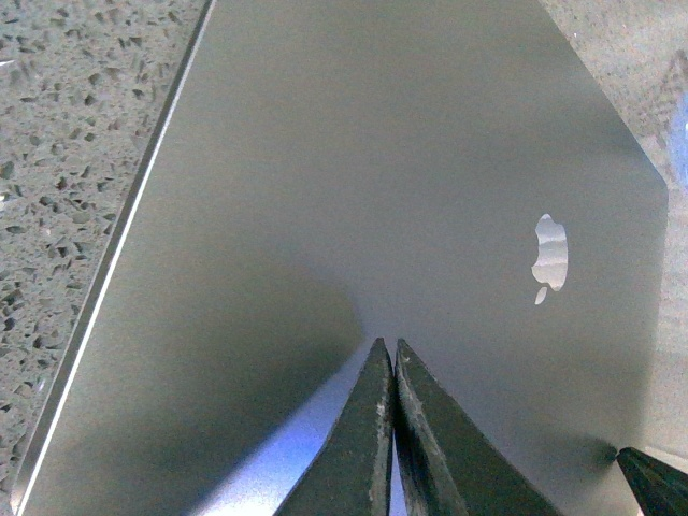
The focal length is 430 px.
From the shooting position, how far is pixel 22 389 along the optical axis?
74 mm

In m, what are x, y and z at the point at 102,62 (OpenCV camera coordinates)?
(-0.047, -0.039, 0.083)

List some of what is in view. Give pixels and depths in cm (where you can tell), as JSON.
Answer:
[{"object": "logo", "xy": [548, 259]}, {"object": "lid", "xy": [376, 161], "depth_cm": 10.9}]

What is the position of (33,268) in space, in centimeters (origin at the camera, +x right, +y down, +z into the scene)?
(-5.6, 0.1, 7.7)

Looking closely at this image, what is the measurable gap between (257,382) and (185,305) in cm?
2.3

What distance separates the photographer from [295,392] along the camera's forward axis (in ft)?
0.317

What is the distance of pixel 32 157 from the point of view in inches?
3.07

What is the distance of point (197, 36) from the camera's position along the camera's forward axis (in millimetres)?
87

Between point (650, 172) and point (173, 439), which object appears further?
point (650, 172)

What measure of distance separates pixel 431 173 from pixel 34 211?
9.5 cm

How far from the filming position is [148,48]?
0.086 m

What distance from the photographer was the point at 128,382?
0.076 m

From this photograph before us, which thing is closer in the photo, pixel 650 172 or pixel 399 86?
pixel 399 86

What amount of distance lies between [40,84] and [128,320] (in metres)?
0.047

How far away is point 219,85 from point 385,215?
50 mm

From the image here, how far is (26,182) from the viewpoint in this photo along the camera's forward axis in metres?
0.077

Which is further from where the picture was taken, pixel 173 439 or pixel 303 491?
pixel 173 439

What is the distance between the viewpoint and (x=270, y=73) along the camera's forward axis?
91 mm
